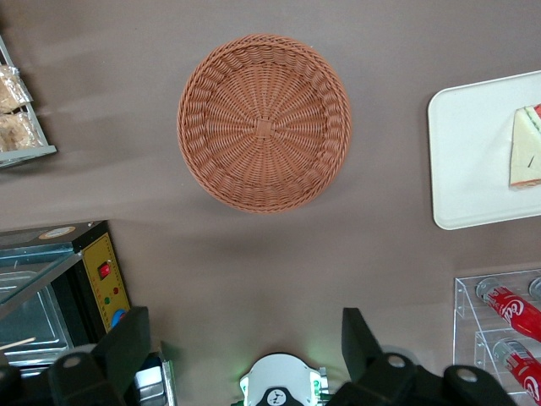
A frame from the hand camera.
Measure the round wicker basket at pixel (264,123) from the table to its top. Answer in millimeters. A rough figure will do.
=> Its top is 61 mm up.
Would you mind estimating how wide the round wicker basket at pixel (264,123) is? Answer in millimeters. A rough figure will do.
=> My estimate is 288 mm.
